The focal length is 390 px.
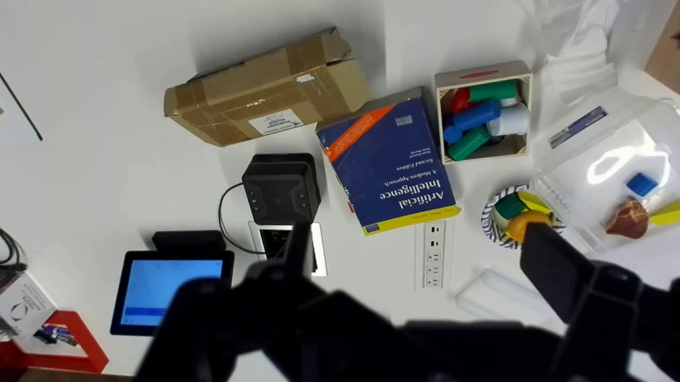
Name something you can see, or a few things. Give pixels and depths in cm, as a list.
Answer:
- sorter [661,55]: 53.7 cm

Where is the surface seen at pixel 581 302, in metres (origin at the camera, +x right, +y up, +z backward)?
(0.058, -0.027, -0.095)

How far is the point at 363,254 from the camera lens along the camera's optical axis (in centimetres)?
84.4

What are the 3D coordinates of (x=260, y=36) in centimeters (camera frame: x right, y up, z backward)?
(-12.9, 24.5, -61.0)

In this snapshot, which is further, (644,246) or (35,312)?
(35,312)

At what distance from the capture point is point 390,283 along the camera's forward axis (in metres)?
0.884

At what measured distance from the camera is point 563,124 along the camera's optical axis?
60.2 cm

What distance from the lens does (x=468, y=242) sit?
30.85 inches

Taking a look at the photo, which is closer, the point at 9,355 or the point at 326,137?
the point at 326,137

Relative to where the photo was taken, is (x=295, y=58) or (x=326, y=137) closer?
(x=295, y=58)

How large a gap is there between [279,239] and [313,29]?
0.447 meters

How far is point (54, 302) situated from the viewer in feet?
3.672

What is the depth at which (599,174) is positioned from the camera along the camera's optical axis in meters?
0.661

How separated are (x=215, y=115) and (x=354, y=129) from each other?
21.8 cm

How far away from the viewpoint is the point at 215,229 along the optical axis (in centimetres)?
86.5

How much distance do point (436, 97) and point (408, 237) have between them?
1.087ft

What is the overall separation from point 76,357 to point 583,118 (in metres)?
1.531

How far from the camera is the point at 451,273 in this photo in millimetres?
840
